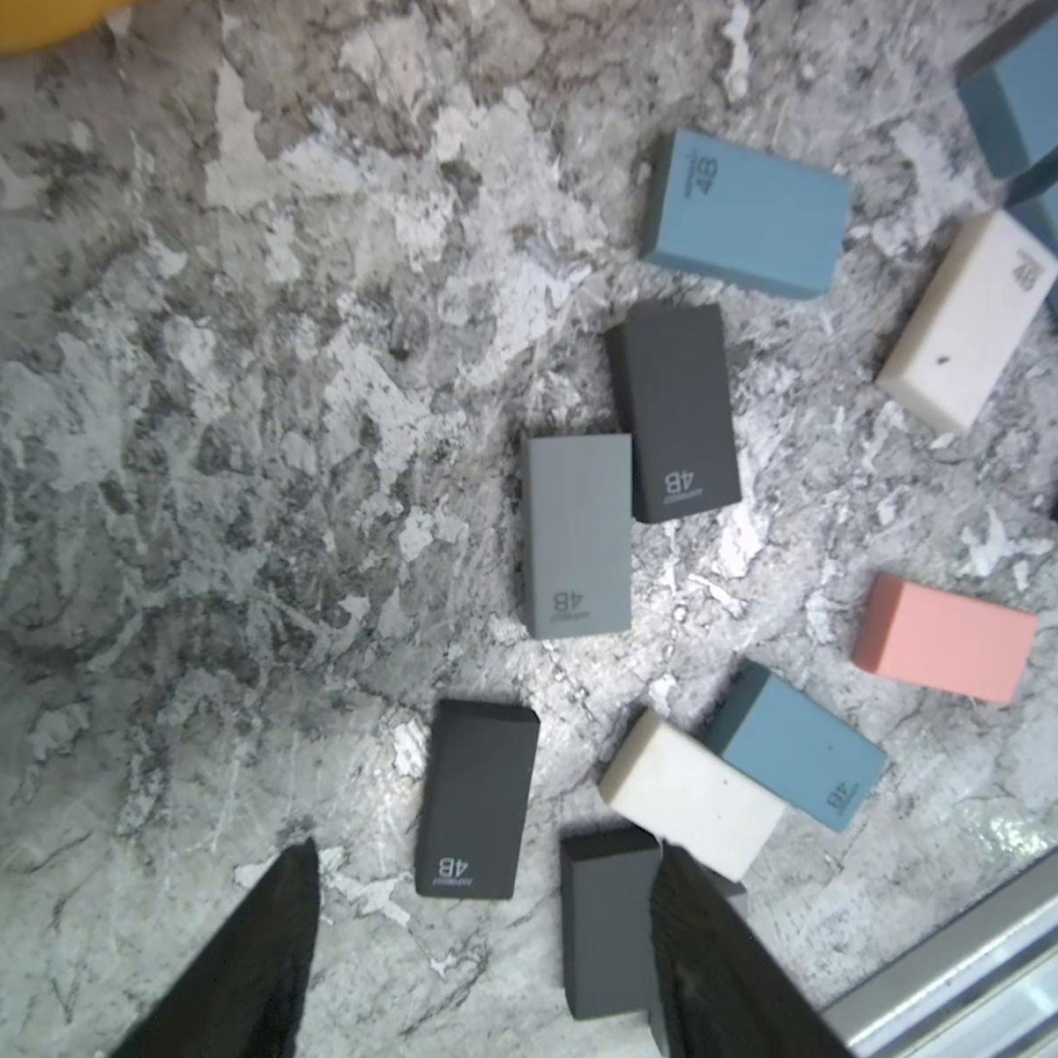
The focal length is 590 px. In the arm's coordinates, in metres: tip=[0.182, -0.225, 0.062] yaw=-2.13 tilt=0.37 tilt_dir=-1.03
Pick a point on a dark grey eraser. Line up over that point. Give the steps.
Dark grey eraser: pixel (608, 918)
Spot straight below the gripper: (441, 743)
Error right in the image ≈ 0.016 m
Error up in the image ≈ 0.004 m
Image right, in the arm's axes = (cos(yaw), sin(yaw)) = (cos(-2.13), sin(-2.13)) = (-0.531, -0.848)
Image up, in the arm's axes = (-sin(yaw), cos(yaw)) = (0.848, -0.531)
Move = error right × image right + error up × image up = 0.016 × (-0.531, -0.848) + 0.004 × (0.848, -0.531) = (-0.005, -0.016) m
Goal = tip + move = (0.182, -0.225) + (-0.005, -0.016) = (0.177, -0.241) m
Distance to move = √((-0.005)² + (-0.016)²) = 0.017 m
Lined up before moving (within 0.02 m)? 0.017 < 0.02, so yes
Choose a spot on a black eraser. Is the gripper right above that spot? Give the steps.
Black eraser: pixel (476, 798)
Spot straight below the gripper: (441, 743)
Error right in the image ≈ 0.008 m
Error up in the image ≈ -0.014 m
Image right, in the arm's axes = (cos(yaw), sin(yaw)) = (cos(-2.13), sin(-2.13)) = (-0.531, -0.848)
Image up, in the arm's axes = (-sin(yaw), cos(yaw)) = (0.848, -0.531)
Move = error right × image right + error up × image up = 0.008 × (-0.531, -0.848) + (-0.014) × (0.848, -0.531) = (-0.016, 0.001) m
Goal = tip + move = (0.182, -0.225) + (-0.016, 0.001) = (0.166, -0.224) m
Distance to move = √((-0.016)² + 0.001²) = 0.016 m
Lined up (within 0.02 m)? 0.016 < 0.02, so yes
